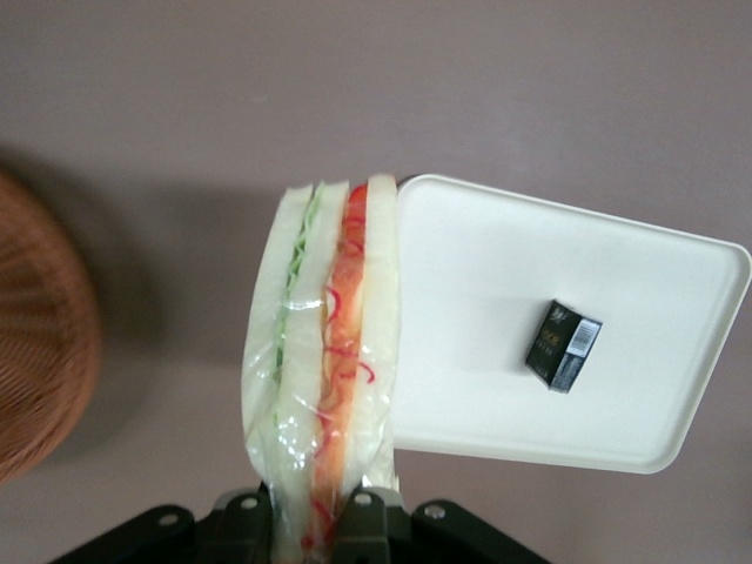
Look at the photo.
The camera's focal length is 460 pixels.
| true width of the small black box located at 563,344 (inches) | 2.0 |
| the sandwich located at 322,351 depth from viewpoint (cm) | 13.4 |
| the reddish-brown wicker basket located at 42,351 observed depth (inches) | 14.4 |
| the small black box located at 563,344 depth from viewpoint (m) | 0.406 |
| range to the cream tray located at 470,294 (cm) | 43.5 |
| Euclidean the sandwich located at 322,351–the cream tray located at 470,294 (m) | 0.319 |
